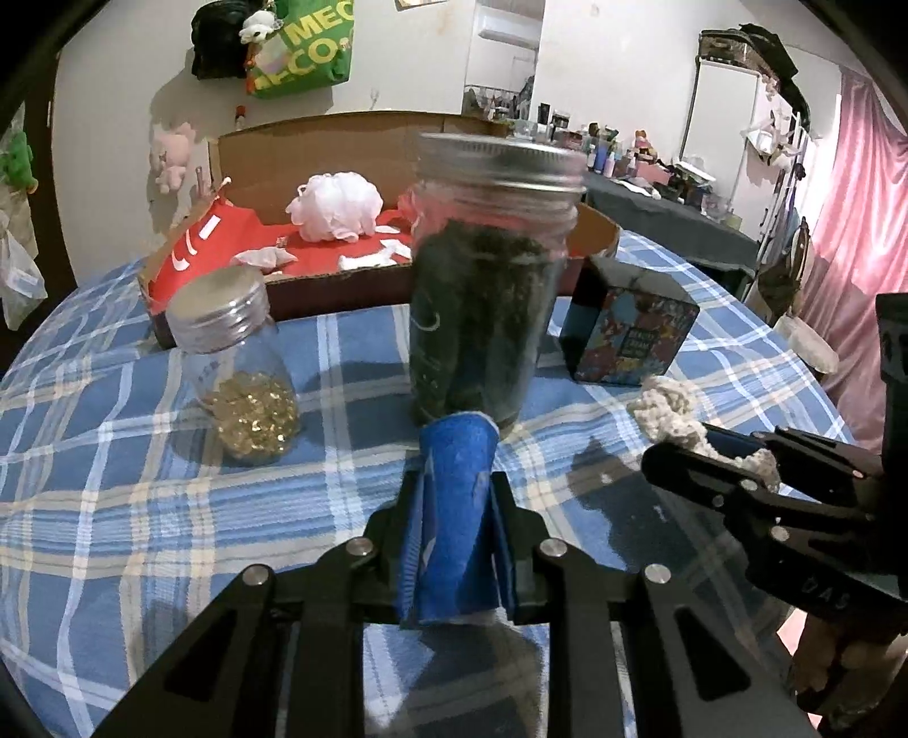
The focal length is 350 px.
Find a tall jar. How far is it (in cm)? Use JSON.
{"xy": [496, 203], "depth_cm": 8.5}
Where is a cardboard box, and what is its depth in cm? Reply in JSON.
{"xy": [629, 318], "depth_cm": 17.1}
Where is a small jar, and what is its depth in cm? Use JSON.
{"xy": [222, 326], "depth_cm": 9.2}
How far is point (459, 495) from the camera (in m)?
0.108
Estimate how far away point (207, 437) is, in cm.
14.3
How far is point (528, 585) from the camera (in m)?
0.070
